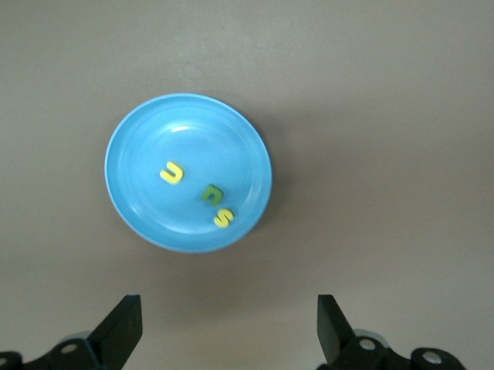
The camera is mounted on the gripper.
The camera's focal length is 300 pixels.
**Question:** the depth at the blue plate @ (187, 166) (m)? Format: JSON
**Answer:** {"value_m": 0.370}

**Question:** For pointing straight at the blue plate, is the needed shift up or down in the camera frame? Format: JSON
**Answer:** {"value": "up"}

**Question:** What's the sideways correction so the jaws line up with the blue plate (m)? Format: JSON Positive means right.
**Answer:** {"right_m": -0.066}

